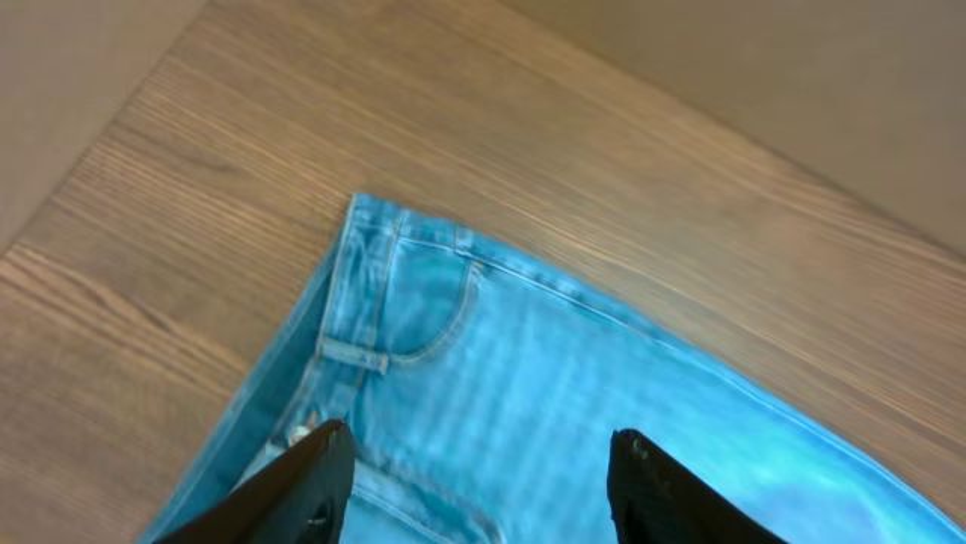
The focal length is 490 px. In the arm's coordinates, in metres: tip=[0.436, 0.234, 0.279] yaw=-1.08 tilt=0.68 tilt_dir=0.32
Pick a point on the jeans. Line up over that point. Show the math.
Jeans: pixel (485, 367)
Going straight down, the gripper lands at: (428, 397)
Error right in the picture ≈ 0.042 m
Error up in the picture ≈ 0.023 m
Picture right, in the arm's axes = (cos(yaw), sin(yaw)) = (cos(-1.08), sin(-1.08)) = (0.471, -0.882)
Picture up, in the arm's axes = (-sin(yaw), cos(yaw)) = (0.882, 0.471)
Move = error right × picture right + error up × picture up = 0.042 × (0.471, -0.882) + 0.023 × (0.882, 0.471) = (0.040, -0.026) m
Goal = tip + move = (0.436, 0.234) + (0.040, -0.026) = (0.476, 0.208) m
Length of the move = √(0.040² + (-0.026)²) = 0.048 m
Lined up before the move (within 0.02 m)? 0.048 ≥ 0.02, so no
